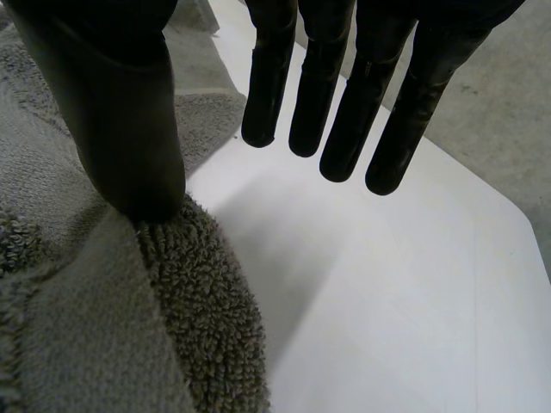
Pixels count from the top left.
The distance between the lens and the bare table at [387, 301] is 0.266 meters.
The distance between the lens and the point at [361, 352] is 0.219 meters.
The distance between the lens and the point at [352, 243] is 0.294 meters.
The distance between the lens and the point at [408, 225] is 0.362 meters.
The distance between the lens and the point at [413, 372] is 0.230 meters.
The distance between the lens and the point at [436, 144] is 0.643 meters.
